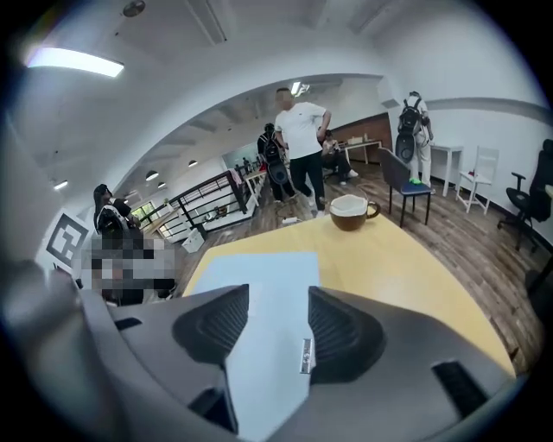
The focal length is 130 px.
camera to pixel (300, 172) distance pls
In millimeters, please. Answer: 1624 millimeters.
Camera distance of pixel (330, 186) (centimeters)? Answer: 284.4 centimeters.
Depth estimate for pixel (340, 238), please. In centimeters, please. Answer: 31.9 centimeters.
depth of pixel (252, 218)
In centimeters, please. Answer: 255.0 centimeters.
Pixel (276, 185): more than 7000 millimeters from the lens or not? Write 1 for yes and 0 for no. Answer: 0
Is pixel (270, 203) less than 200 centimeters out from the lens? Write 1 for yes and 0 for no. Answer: 0
